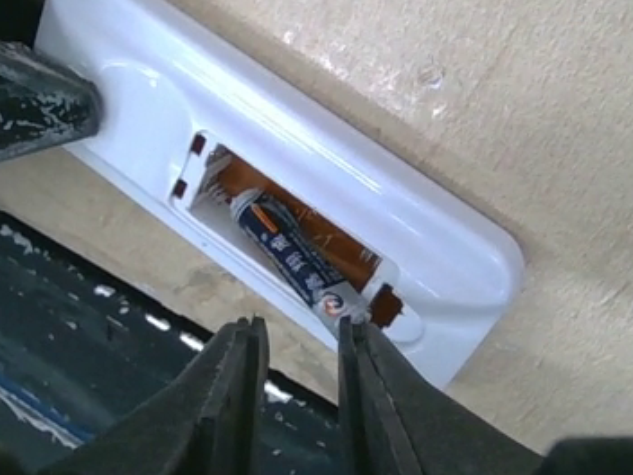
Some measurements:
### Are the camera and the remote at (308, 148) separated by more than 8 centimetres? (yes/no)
yes

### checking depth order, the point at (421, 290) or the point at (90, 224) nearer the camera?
the point at (421, 290)

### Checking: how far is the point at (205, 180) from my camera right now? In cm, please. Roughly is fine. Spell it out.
eighteen centimetres

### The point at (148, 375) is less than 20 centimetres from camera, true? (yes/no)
no

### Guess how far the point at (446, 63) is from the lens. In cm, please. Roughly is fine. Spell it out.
seventeen centimetres

